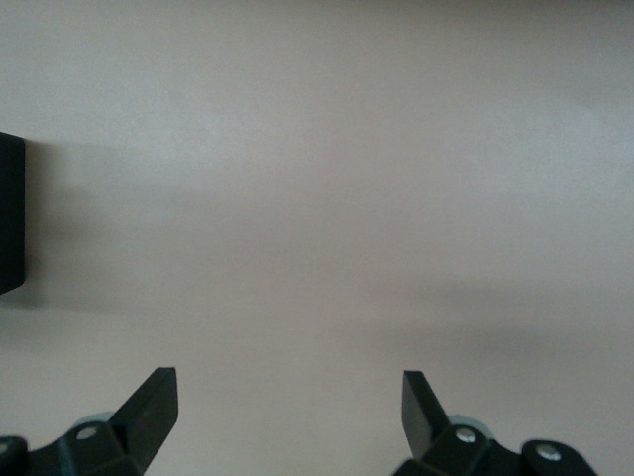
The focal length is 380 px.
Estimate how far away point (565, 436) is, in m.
0.601
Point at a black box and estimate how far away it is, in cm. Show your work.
Pixel: (12, 146)
Edge pixels: (12, 136), (12, 289)
Size in pixels = 289 - 136 = 153 px
True size ≈ 22.0 cm
Distance from the camera = focal length * true size / size in pixels = 380 * 22.0 / 153 = 54.6 cm
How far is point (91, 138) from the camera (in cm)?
55.4
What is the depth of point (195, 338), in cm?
59.0
